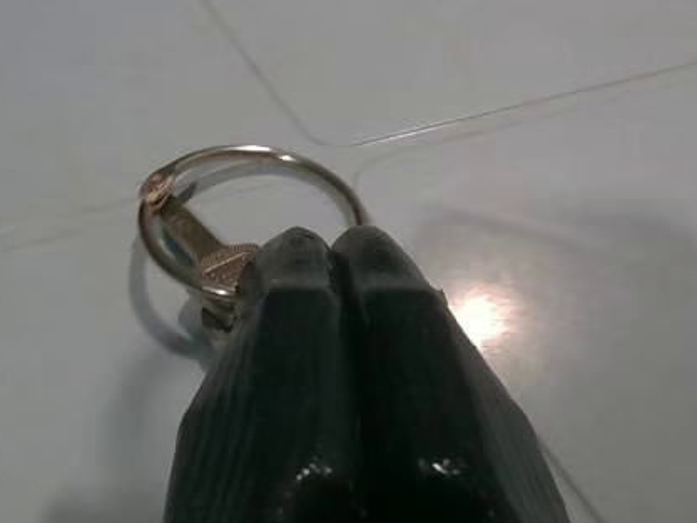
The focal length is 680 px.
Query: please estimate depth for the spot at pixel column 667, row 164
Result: Close to 13.6 centimeters.
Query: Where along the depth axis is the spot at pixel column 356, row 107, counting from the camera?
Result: Looks like 14.1 centimeters.
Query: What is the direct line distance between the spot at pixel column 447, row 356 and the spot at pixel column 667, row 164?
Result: 9.0 centimeters or so.
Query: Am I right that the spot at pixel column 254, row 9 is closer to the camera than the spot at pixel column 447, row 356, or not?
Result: no
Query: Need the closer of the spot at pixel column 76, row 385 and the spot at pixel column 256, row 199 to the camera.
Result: The spot at pixel column 76, row 385 is nearer.
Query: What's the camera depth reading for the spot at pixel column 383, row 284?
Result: I'd say 7.9 centimeters.
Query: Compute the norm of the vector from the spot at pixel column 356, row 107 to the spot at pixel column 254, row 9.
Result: I'd say 4.4 centimeters.
